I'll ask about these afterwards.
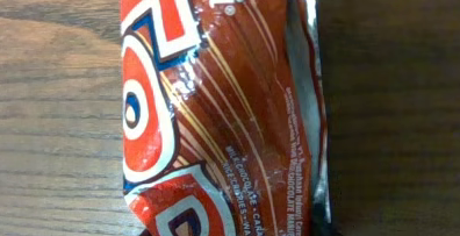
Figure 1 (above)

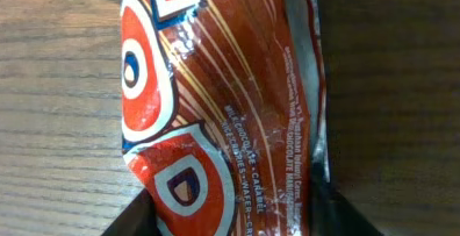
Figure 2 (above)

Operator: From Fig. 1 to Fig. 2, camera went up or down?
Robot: down
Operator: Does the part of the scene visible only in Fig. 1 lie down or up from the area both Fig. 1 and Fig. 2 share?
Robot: up
